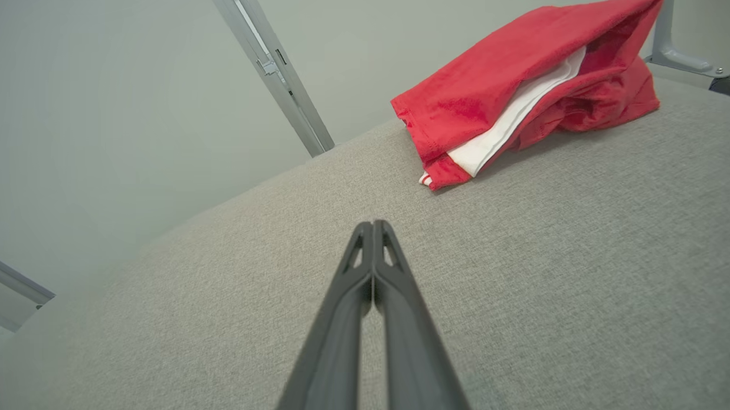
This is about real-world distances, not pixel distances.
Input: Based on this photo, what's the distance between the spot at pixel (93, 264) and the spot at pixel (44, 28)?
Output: Close to 25.3 in.
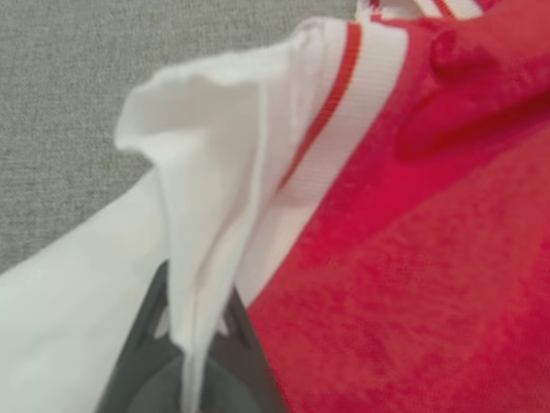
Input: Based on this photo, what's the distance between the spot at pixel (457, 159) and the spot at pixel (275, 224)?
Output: Close to 1.8 in.
